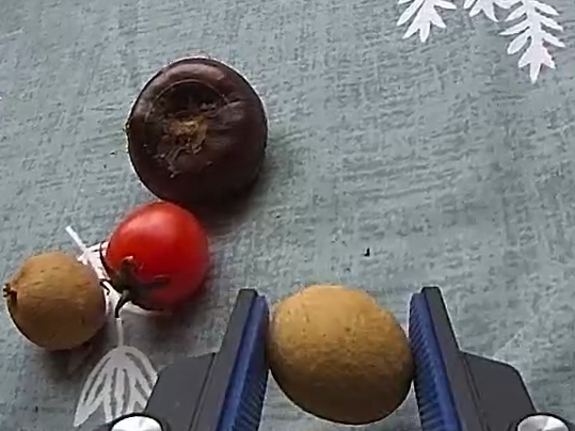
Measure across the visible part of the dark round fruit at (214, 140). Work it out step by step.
True span ≈ 4.2 cm
Endpoints: (131, 105), (265, 162)
Span in pixels = sqrt((265 - 131)^2 + (162 - 105)^2) = 146 px
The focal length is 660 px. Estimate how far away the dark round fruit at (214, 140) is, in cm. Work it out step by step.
Depth = focal length * true span / span in pixels = 660 * 4.2 / 146 = 19.0 cm
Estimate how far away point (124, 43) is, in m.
0.26
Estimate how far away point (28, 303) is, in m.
0.15
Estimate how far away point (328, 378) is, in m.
0.11
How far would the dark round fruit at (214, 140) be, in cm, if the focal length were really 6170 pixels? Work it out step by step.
Depth = focal length * true span / span in pixels = 6170 * 4.2 / 146 = 177.5 cm
